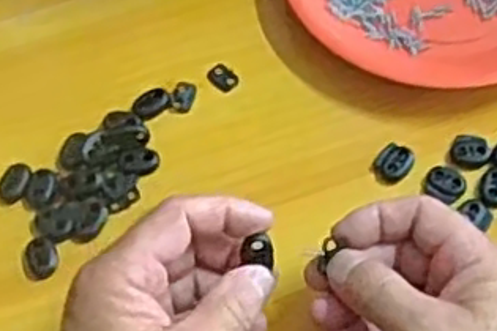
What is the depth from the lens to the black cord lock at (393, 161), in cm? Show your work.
Opposite edges: (406, 145), (378, 181)
Actual span across the view: about 2.5 cm
Span in pixels = sqrt((406 - 378)^2 + (181 - 145)^2) = 46 px
Focal length: about 920 px
Depth = focal length * actual span / span in pixels = 920 * 2.5 / 46 = 50.0 cm
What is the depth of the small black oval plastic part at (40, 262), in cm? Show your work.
Opposite edges: (39, 237), (39, 281)
Actual span across the view: about 2.3 cm
Span in pixels = 281 - 237 = 44 px
Depth = focal length * actual span / span in pixels = 920 * 2.3 / 44 = 48.1 cm
